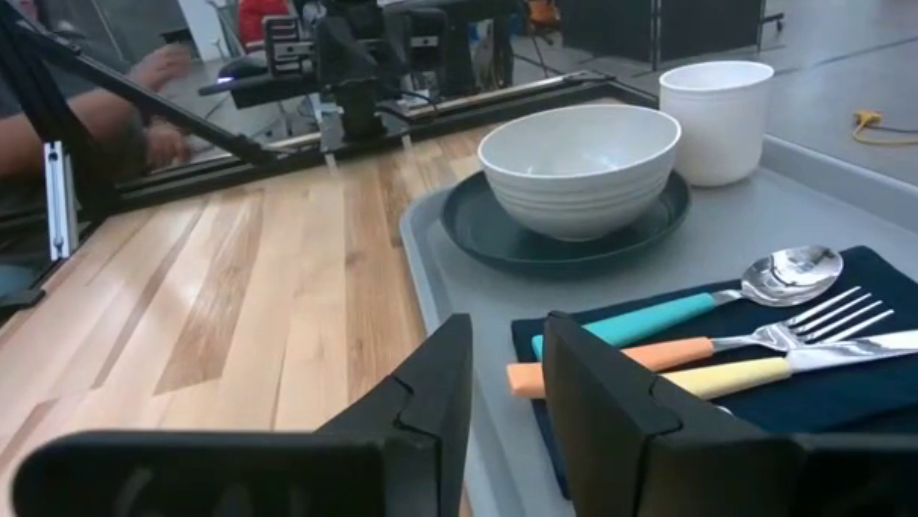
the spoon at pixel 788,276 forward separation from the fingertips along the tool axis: 0.171 m.
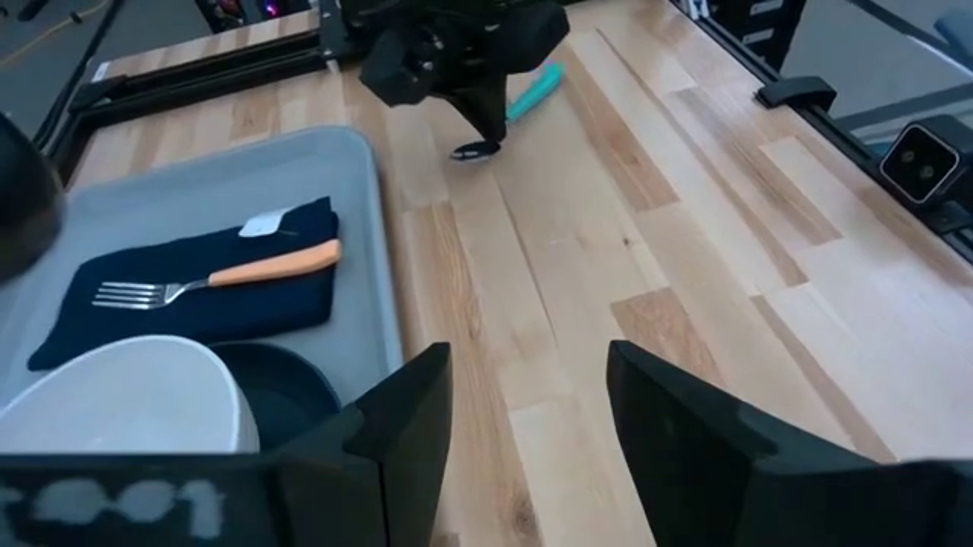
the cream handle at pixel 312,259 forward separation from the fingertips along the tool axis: 0.266 m.
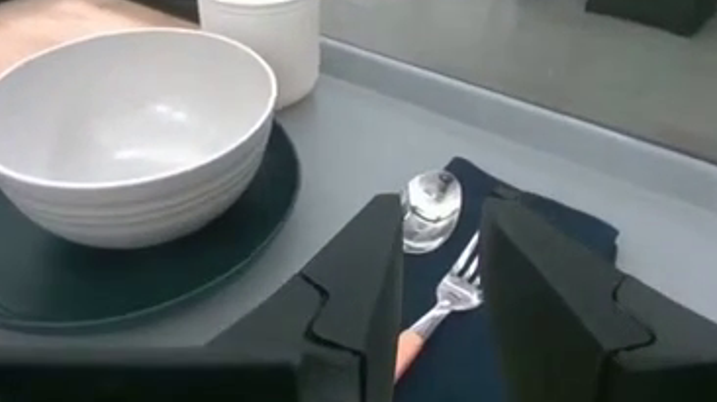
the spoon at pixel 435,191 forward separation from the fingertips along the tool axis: 0.233 m.
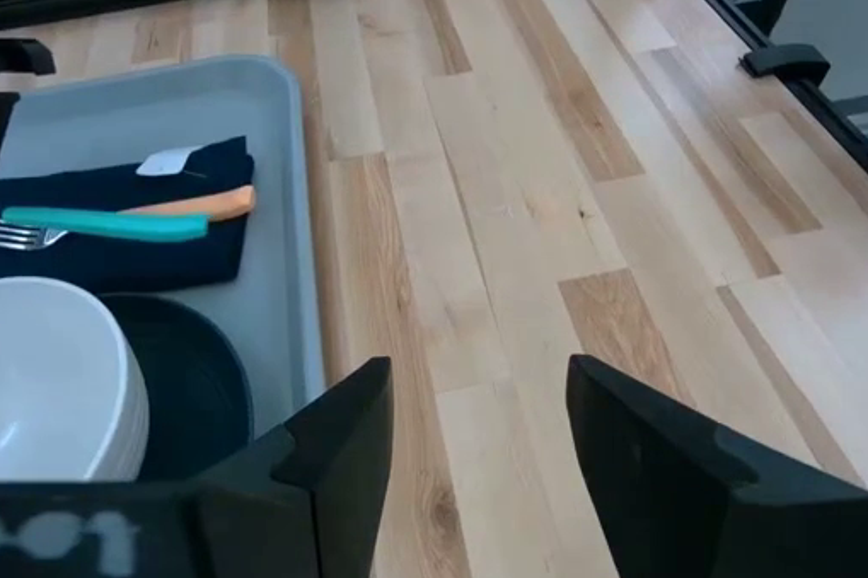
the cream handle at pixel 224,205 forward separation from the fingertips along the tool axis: 0.267 m.
